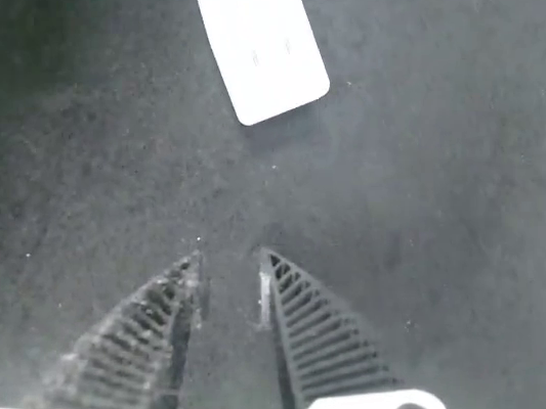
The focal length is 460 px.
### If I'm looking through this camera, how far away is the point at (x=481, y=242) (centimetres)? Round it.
It's 20cm away.

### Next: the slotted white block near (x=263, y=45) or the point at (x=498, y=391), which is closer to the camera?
The slotted white block near (x=263, y=45) is in front.

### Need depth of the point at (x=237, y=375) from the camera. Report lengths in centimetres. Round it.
The depth is 18cm.

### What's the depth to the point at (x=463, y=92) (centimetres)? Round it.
About 19cm from the camera.

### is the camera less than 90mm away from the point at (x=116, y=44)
no

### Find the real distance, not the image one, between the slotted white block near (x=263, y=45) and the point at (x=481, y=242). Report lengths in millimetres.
It's about 125mm.

